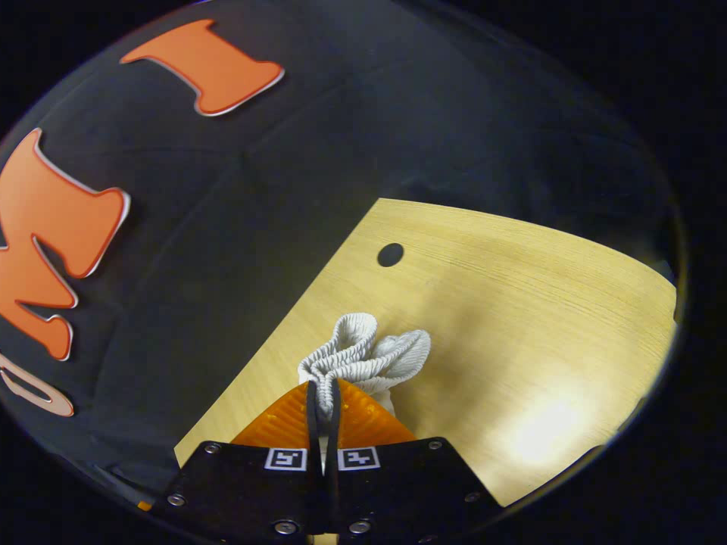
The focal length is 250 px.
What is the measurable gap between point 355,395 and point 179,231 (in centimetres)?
36.1

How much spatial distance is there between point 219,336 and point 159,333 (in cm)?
13.0

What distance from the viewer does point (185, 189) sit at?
27.0 cm

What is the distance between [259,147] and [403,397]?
0.492 meters

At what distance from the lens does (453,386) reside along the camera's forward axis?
10.68 inches

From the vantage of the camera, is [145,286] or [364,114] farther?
[364,114]

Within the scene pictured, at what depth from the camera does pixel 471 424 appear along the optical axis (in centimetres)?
22.2

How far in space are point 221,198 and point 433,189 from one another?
55.5cm

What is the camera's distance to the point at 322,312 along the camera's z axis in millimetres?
487

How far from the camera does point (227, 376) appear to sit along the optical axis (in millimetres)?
460

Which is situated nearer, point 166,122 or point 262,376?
point 166,122

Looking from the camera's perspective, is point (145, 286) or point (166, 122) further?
point (145, 286)

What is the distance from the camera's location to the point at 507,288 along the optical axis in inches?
12.60

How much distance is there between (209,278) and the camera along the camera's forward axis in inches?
14.01

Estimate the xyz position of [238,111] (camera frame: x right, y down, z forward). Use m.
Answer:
(-0.185, -0.304, 0.271)

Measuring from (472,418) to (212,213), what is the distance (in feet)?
1.635

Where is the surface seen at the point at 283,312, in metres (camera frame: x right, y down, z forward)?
(-0.178, 0.102, 0.517)

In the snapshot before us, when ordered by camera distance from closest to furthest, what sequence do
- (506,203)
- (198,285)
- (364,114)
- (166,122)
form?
(166,122)
(198,285)
(364,114)
(506,203)

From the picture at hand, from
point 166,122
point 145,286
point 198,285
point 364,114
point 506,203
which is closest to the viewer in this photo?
point 166,122

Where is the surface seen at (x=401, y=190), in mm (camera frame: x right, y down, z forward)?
(110, -248, 615)

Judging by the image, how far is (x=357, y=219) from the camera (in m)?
0.570

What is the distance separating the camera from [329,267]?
0.568 metres

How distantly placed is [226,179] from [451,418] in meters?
0.508
